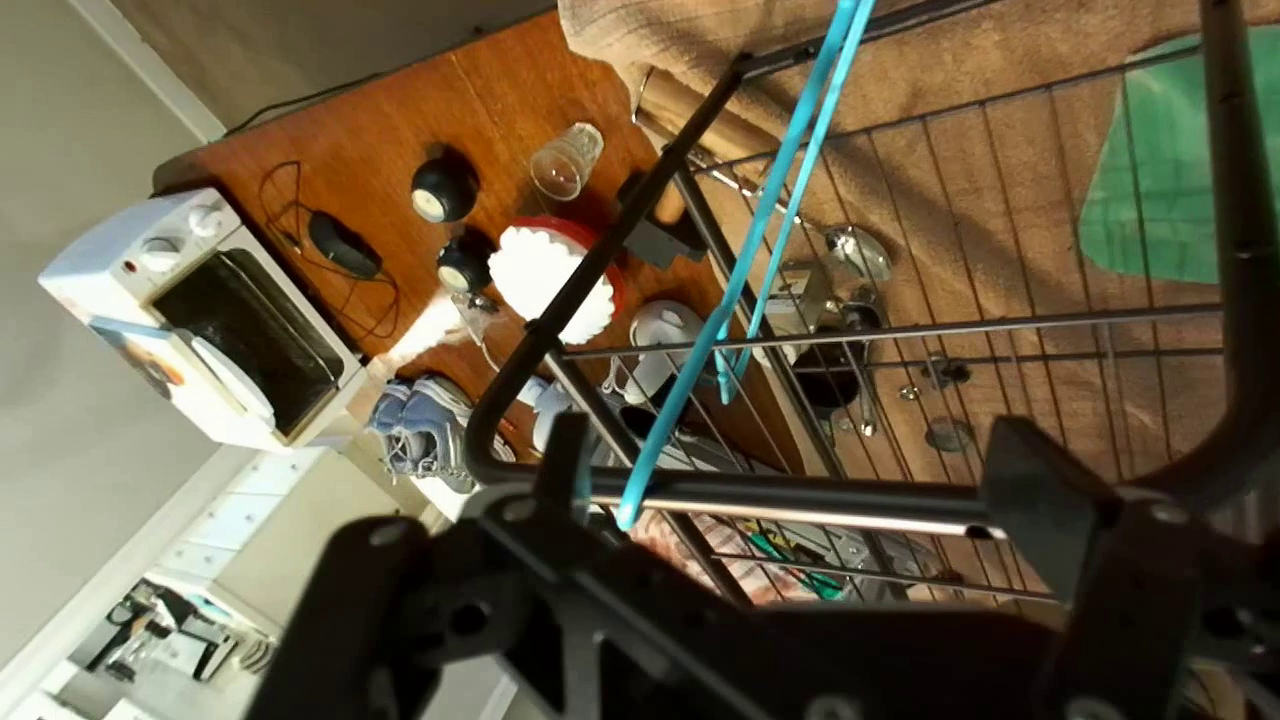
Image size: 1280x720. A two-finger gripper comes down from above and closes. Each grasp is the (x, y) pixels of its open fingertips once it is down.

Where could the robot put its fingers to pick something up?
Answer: [[541, 129], [599, 186]]

